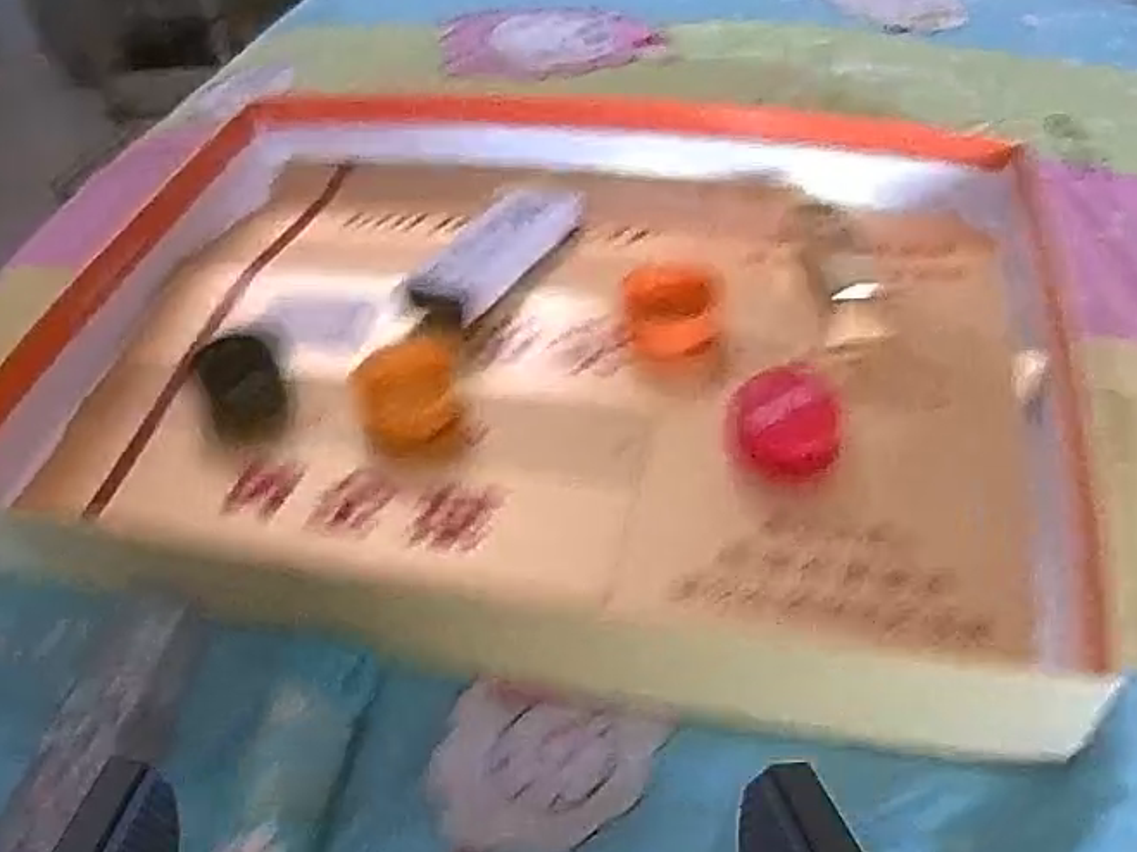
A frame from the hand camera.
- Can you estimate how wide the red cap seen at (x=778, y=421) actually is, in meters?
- Approximately 0.029 meters.
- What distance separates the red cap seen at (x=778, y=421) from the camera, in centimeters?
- Approximately 25.9 centimeters.
